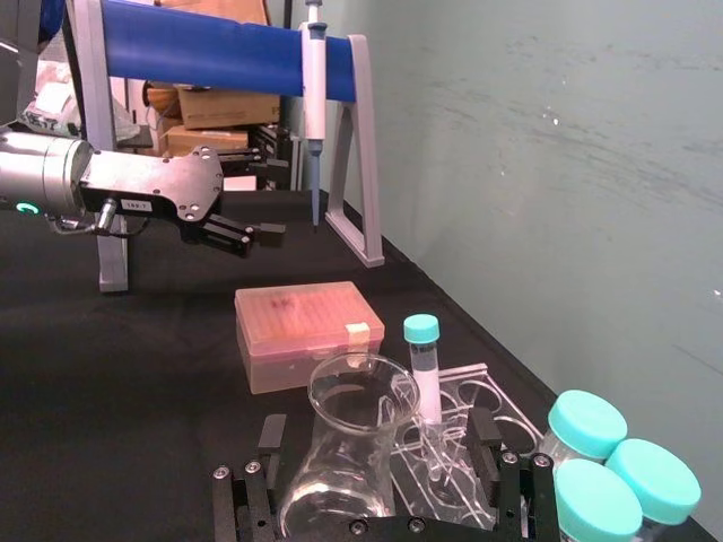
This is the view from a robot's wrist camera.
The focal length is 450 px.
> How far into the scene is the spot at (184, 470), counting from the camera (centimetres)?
Around 29.9cm.
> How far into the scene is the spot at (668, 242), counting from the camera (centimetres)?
Around 57.3cm.
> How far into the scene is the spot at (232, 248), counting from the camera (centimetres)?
Around 33.1cm.
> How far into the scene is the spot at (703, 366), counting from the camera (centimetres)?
Around 55.1cm.
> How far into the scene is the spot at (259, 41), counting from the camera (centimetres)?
Around 46.7cm.
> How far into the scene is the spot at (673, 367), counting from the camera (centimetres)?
Around 58.4cm.
